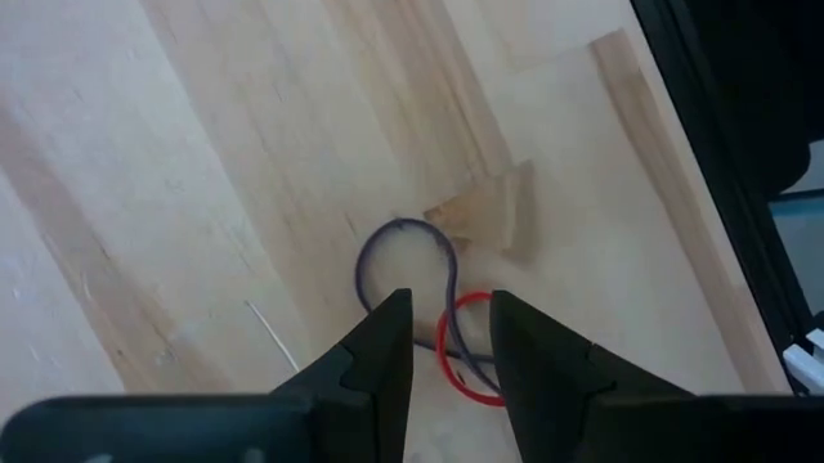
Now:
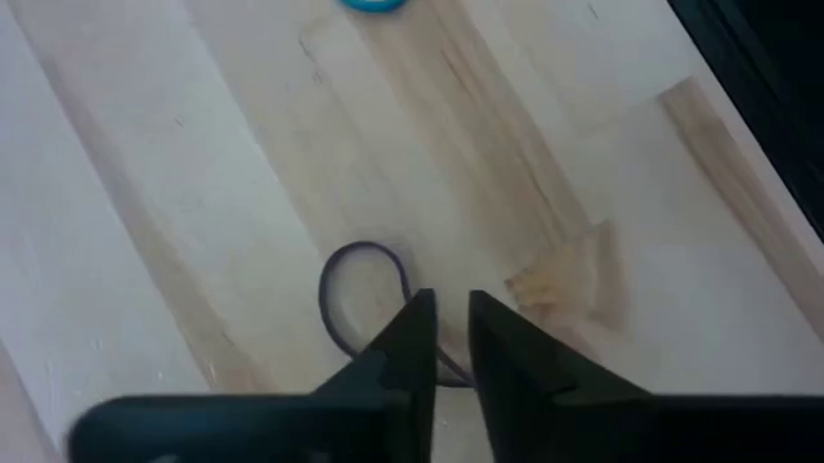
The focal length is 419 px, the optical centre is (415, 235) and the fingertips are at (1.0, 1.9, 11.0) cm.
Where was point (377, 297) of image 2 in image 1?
[287, 216]
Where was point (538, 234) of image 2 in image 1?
[462, 169]
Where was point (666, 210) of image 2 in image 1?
[585, 157]
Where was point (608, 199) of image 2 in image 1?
[533, 143]
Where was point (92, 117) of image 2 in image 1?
out of view
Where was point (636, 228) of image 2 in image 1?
[556, 172]
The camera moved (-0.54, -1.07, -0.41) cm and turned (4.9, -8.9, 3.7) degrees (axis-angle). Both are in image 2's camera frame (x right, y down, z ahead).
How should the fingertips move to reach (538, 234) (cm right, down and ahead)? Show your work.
Same point in image 1: (462, 169)
Lens distortion: small
Corrected for the turn = (462, 169) rotated by (-4.9, 8.9, -3.7) degrees = (525, 199)
Disparity in y = 199 - 234 = -35 px
Pixels from centre = 199 - 235 = -36 px
Depth = (focal length * move down - pixels from centre * move ahead) / disparity = (419 * (-1.07) - (-36) * (-0.41)) / (-35) = (-448.33 - 14.76) / (-35) = -463.09 / (-35) = 13.2 cm
Right of the camera = (x - centre x) * depth / focal length = (538 - 415) * 13.2 / 419 = 3.9 cm
Down from the camera = (y - centre y) * depth / focal length = (234 - 235) * 13.2 / 419 = 0.0 cm
Offset = (right, down, depth) - fingertips = (3.9, 0.0, 13.2) - (1.0, 1.9, 11.0) = (2.9, -1.9, 2.2) cm
If I closed now, would that point be between the fingertips? no
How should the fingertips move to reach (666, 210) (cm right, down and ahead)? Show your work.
Same point in image 1: (585, 157)
Lens distortion: small
Corrected for the turn = (585, 157) rotated by (-4.9, 8.9, -3.7) degrees = (659, 175)
Disparity in y = 175 - 210 = -35 px
Pixels from centre = 175 - 235 = -60 px
Depth = (focal length * move down - pixels from centre * move ahead) / disparity = (419 * (-1.07) - (-60) * (-0.41)) / (-35) = (-448.33 - 24.6) / (-35) = -472.93 / (-35) = 13.5 cm
Right of the camera = (x - centre x) * depth / focal length = (666 - 415) * 13.5 / 419 = 8.1 cm
Down from the camera = (y - centre y) * depth / focal length = (210 - 235) * 13.5 / 419 = -0.8 cm
Offset = (right, down, depth) - fingertips = (8.1, -0.8, 13.5) - (1.0, 1.9, 11.0) = (7.1, -2.7, 2.5) cm
If I closed now, would that point be between the fingertips? no
